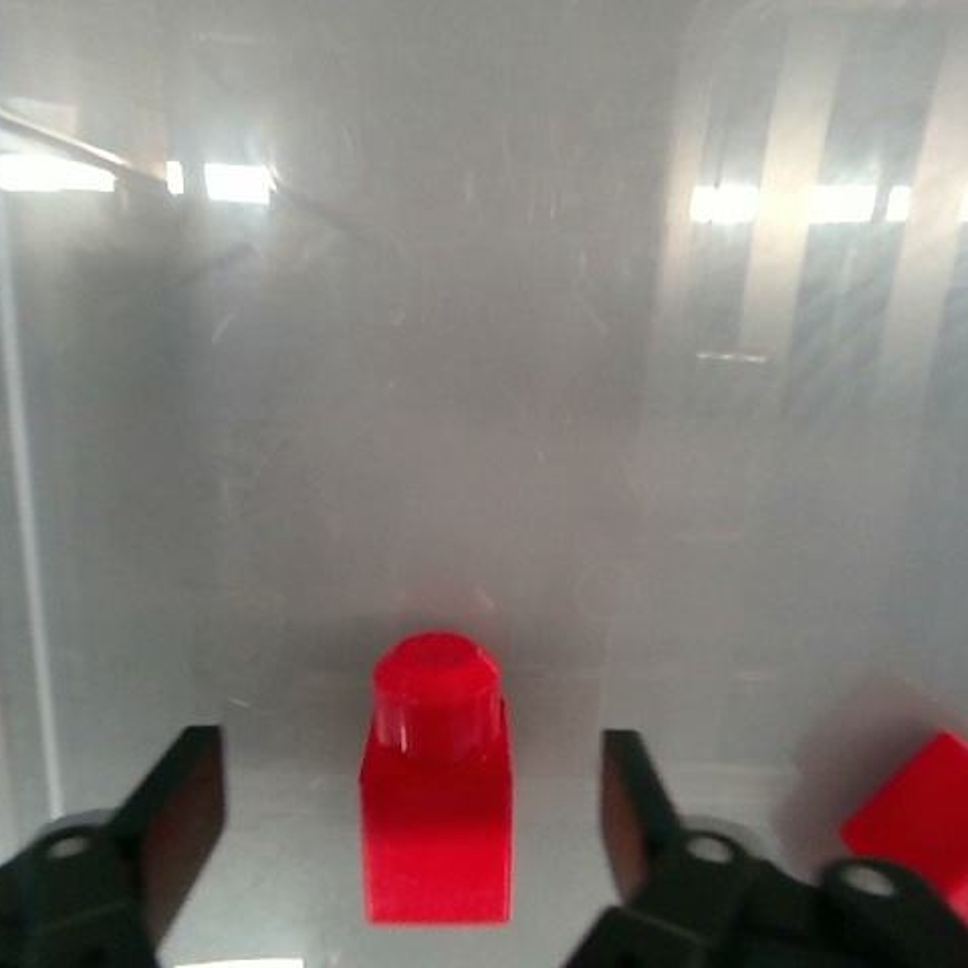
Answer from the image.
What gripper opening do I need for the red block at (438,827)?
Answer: Approximately 2.9 centimeters
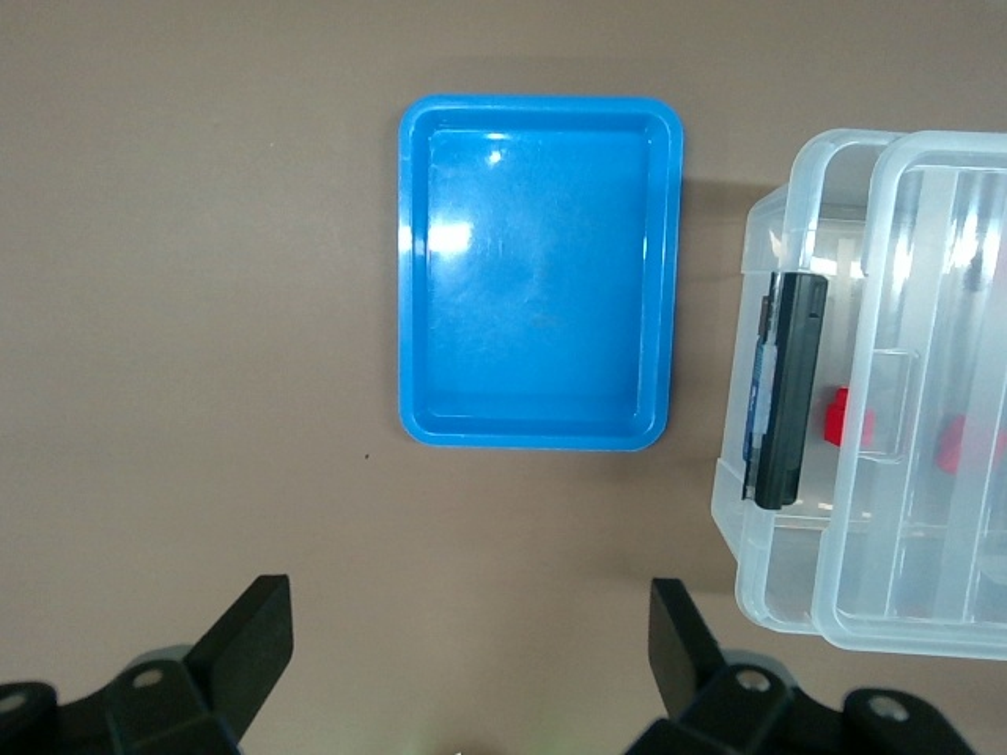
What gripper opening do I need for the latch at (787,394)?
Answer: Approximately 4.8 centimeters
